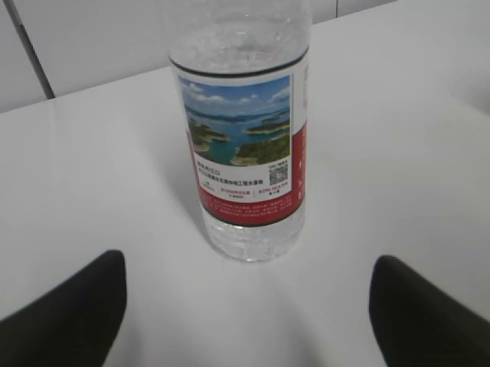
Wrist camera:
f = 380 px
The sideways and vertical offset from the gripper's axis to the bottle at pixel (245,160) is 3 millimetres to the left and 20 millimetres up.
The bottle at pixel (245,160) appears at a camera distance of 168 millimetres.
